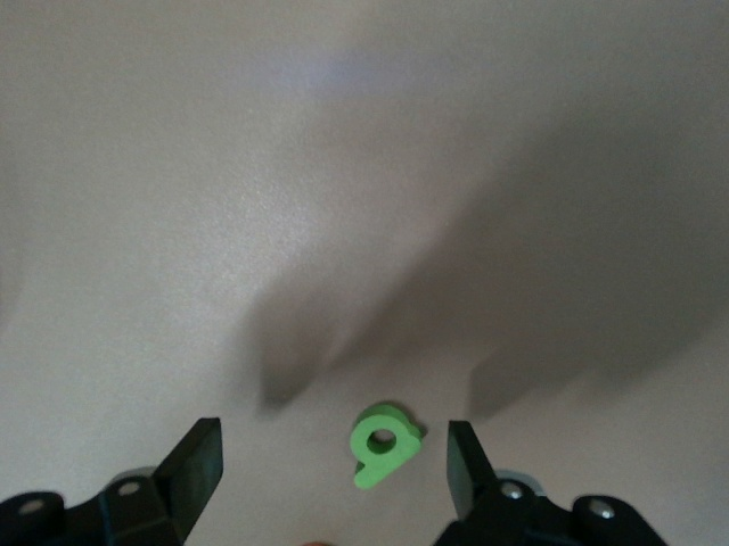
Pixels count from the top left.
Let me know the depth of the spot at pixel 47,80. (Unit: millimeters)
155 millimeters

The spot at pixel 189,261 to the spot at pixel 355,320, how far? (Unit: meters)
0.067 meters

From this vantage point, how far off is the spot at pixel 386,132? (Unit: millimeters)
150 millimeters

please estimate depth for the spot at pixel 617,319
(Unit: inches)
6.3 inches

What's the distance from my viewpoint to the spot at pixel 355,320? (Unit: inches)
6.6 inches

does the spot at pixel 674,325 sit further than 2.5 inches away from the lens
Yes

